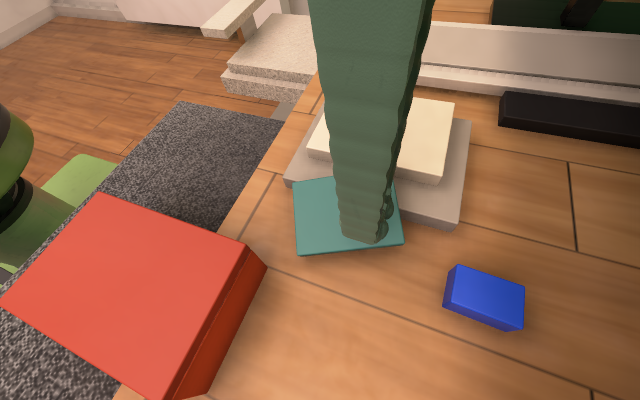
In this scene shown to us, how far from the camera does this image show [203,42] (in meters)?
2.203

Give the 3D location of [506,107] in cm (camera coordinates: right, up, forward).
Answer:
(27.0, 13.4, 37.2)

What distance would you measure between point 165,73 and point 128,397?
92.43 inches

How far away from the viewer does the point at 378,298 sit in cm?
27.4

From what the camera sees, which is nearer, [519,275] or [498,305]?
[498,305]

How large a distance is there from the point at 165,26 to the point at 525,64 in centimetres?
307.5

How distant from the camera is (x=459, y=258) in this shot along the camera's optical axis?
0.287 metres

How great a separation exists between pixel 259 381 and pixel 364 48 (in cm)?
28.7

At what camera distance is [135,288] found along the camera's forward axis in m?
0.229

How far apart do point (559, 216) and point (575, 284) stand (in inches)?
3.13

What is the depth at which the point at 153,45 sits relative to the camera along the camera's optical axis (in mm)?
2269

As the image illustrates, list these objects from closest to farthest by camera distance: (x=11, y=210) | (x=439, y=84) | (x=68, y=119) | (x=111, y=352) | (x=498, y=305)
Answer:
(x=111, y=352) → (x=498, y=305) → (x=439, y=84) → (x=11, y=210) → (x=68, y=119)

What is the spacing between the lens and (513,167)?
1.120 feet

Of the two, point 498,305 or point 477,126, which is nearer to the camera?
point 498,305

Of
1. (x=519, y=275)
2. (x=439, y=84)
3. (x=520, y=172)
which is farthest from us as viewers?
(x=439, y=84)

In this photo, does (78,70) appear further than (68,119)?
Yes

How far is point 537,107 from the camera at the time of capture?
366 millimetres

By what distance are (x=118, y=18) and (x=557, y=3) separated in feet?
11.633

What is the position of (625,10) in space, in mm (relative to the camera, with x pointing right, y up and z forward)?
(554, 344, 466)

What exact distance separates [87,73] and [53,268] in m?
2.753

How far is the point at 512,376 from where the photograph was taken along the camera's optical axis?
22.9 centimetres

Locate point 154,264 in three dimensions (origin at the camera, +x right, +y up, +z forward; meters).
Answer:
(-0.154, -0.060, 0.239)

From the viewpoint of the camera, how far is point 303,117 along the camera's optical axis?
435 millimetres
